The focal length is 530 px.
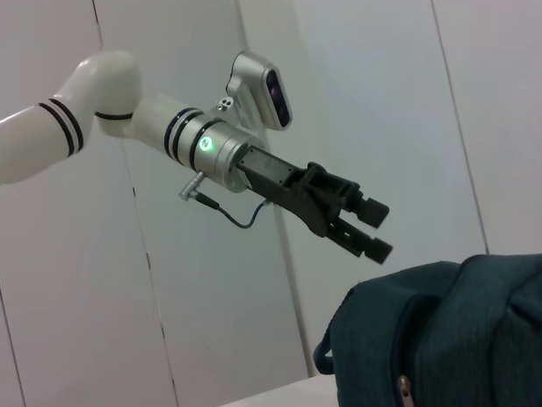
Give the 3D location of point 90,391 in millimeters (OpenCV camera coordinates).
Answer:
(-429, 447, 1282)

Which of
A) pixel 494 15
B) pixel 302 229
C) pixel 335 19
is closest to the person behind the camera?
pixel 494 15

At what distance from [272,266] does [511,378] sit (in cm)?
110.7

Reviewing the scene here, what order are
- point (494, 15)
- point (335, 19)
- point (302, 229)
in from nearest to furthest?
point (494, 15) < point (335, 19) < point (302, 229)

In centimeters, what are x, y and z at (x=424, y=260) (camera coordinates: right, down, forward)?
(22.6, 8.4, 78.2)

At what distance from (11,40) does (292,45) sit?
739mm

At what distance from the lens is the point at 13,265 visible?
1.288m

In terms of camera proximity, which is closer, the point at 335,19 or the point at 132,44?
the point at 335,19

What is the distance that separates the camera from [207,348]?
1.322 meters

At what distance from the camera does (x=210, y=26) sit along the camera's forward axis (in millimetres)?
1402

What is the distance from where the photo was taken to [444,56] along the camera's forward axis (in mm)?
672

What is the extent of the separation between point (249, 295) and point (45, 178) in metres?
0.575

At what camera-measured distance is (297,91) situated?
109.8cm

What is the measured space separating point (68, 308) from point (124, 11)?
2.478ft

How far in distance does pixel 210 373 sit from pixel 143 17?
0.917m

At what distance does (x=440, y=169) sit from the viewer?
0.715 metres

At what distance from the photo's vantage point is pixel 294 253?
131.0cm

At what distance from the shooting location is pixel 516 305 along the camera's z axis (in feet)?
0.867

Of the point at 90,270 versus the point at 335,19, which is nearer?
the point at 335,19

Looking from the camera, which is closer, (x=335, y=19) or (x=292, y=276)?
(x=335, y=19)

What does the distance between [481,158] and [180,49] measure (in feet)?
3.136

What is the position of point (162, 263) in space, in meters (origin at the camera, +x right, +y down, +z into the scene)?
(-0.268, 0.148, 1.327)

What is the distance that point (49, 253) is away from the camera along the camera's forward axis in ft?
4.268
